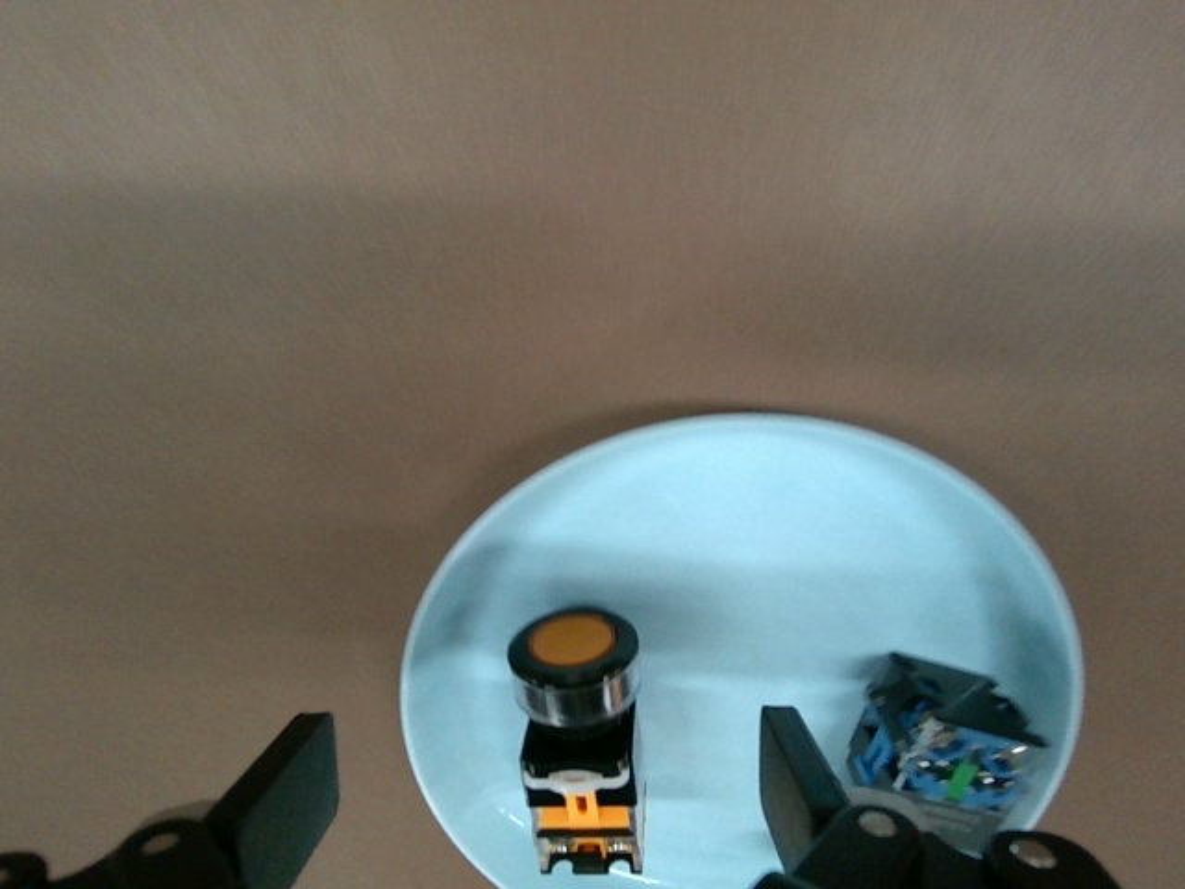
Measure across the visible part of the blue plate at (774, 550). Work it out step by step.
Real size ≈ 17.7 cm
Opposite edges: (401, 721), (1056, 579)
Apparent size = √((1056 − 401)² + (721 − 579)²) = 670 px
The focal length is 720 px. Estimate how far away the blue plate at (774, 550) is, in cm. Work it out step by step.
Depth = focal length × real size / apparent size = 720 × 17.7 / 670 = 19.0 cm
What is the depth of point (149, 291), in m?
0.183
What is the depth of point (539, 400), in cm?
18.7
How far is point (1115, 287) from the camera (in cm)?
16.9
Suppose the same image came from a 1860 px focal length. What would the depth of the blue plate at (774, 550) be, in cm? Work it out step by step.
Depth = focal length × real size / apparent size = 1860 × 17.7 / 670 = 49.1 cm
